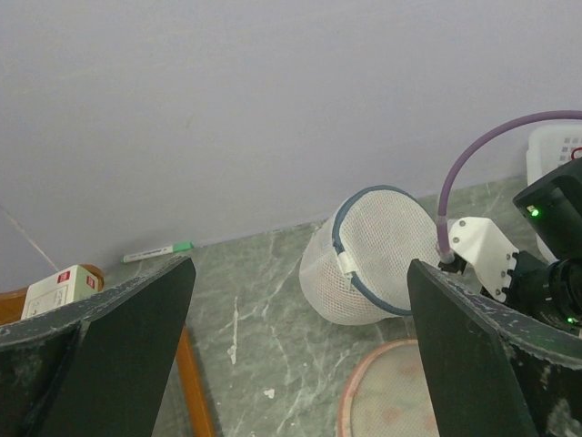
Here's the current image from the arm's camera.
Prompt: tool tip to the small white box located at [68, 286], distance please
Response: 33.2 cm.

